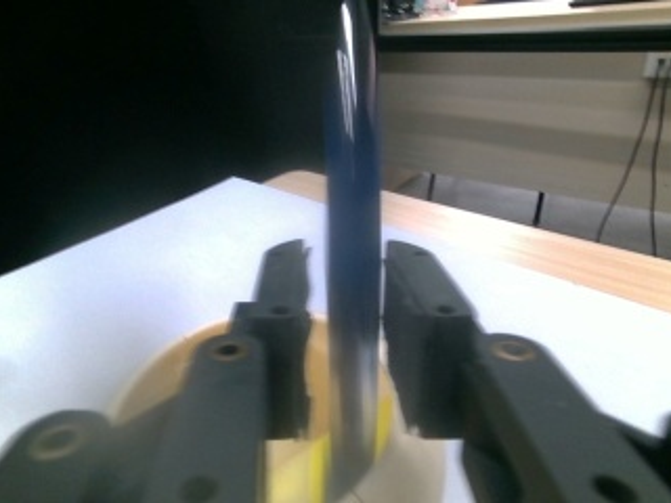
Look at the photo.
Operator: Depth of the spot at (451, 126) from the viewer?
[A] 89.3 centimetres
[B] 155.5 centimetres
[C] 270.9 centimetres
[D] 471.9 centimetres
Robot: [B] 155.5 centimetres
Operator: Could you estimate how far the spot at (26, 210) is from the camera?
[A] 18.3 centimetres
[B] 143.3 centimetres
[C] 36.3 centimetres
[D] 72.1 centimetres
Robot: [D] 72.1 centimetres
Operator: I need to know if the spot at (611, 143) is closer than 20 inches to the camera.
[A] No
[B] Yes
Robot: [A] No
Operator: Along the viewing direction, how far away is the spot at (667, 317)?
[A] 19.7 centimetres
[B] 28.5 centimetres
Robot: [B] 28.5 centimetres
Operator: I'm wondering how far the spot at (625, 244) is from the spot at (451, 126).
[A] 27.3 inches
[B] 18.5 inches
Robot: [A] 27.3 inches
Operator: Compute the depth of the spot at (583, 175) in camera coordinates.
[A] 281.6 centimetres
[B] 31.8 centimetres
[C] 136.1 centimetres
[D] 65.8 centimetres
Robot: [C] 136.1 centimetres
